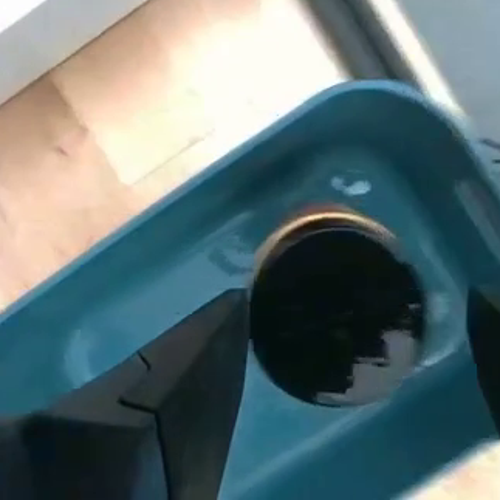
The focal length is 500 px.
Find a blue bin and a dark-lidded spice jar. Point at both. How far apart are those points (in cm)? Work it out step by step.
Blue bin: pixel (11, 361), depth ≈ 19.1 cm
Dark-lidded spice jar: pixel (336, 311), depth ≈ 12.8 cm
Offset across the image ≈ 12.5 cm
Depth offset = 19.1 − 12.8 = 6.3 cm
Distance = √(offset across the image² + depth offset²) = √(12.5² + 6.3²) = 14.0 cm
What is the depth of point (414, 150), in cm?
18.3
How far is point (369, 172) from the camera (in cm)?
21.7
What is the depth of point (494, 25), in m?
1.01
